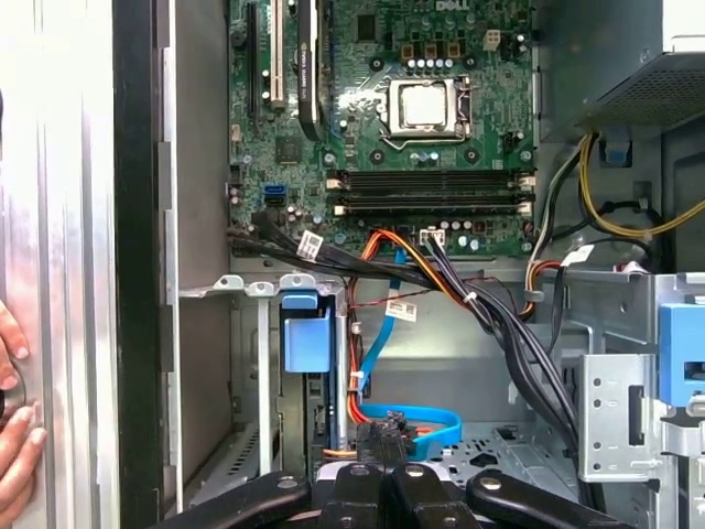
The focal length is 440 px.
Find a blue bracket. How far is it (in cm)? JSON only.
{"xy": [681, 322], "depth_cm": 19.3}
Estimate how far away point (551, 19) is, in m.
0.333
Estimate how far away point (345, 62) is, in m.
0.350
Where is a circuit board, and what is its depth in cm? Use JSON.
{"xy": [420, 129], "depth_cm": 34.4}
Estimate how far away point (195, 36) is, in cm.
29.0
